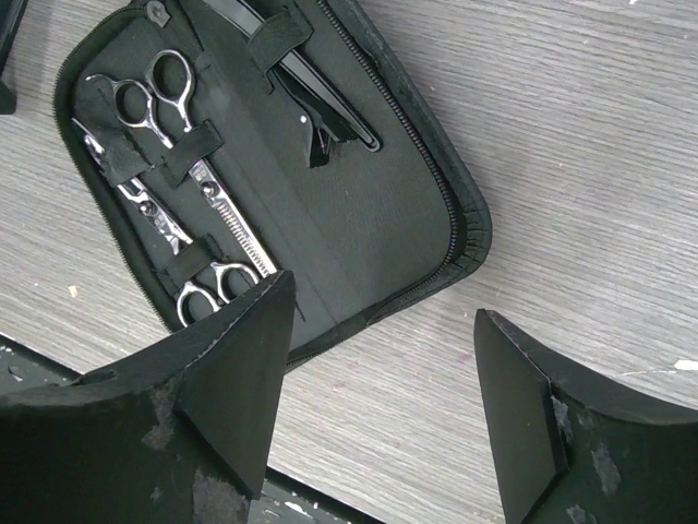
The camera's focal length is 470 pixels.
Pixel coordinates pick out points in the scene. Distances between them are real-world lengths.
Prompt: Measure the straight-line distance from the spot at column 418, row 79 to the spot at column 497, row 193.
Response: 67 millimeters

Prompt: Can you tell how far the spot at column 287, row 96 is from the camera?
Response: 205 millimeters

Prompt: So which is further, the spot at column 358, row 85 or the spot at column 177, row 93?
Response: the spot at column 177, row 93

